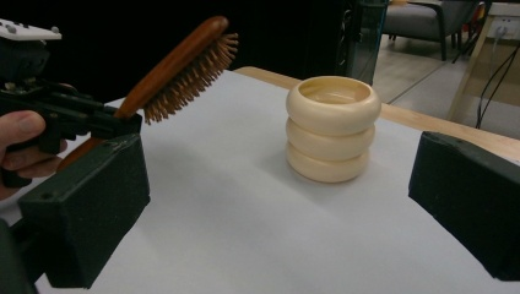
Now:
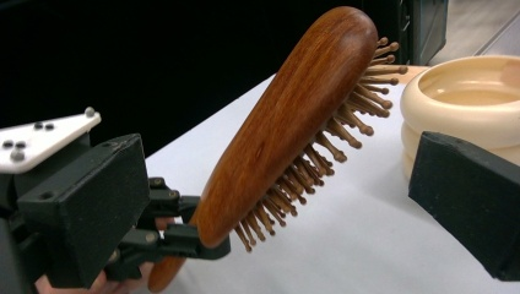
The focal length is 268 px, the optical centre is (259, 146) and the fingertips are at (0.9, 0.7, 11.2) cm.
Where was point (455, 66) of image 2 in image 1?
[328, 81]
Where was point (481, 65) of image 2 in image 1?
[344, 84]
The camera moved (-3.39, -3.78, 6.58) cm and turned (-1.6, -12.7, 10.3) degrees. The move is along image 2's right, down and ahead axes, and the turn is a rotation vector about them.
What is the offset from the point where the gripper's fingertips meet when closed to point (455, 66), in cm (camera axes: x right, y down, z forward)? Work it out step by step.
Same point in image 1: (328, 81)
Lens distortion: small
With the camera's turn undone = (328, 81) rotated by (1.6, 12.7, -10.3) degrees = (382, 49)
Disparity in x = 382 - 455 = -73 px
Pixels from centre = 382 - 259 = 123 px
Depth = (focal length · move right - pixels from centre · move ahead) / disparity = (268 · (-3.39) - 123 · 6.58) / (-73) = (-908.52 - 809.34) / (-73) = -1717.86 / (-73) = 23.5 cm
Right of the camera ≈ 17.4 cm
Down from the camera ≈ -7.1 cm
Offset = (right, down, depth) - fingertips = (17.4, -7.1, 23.5) - (0.9, 0.7, 11.2) = (16.5, -7.8, 12.3) cm
Would the fingertips close on that exact spot? no
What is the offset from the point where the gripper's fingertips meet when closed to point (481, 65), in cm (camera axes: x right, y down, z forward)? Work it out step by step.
Same point in image 1: (344, 84)
Lens distortion: small
With the camera's turn undone = (344, 84) rotated by (1.6, 12.7, -10.3) degrees = (401, 48)
Disparity in x = 401 - 481 = -80 px
Pixels from centre = 401 - 259 = 142 px
Depth = (focal length · move right - pixels from centre · move ahead) / disparity = (268 · (-3.39) - 142 · 6.58) / (-80) = (-908.52 - 934.36) / (-80) = -1842.88 / (-80) = 23.0 cm
Right of the camera ≈ 19.3 cm
Down from the camera ≈ -7.1 cm
Offset = (right, down, depth) - fingertips = (19.3, -7.1, 23.0) - (0.9, 0.7, 11.2) = (18.4, -7.8, 11.8) cm
Would the fingertips close on that exact spot? no
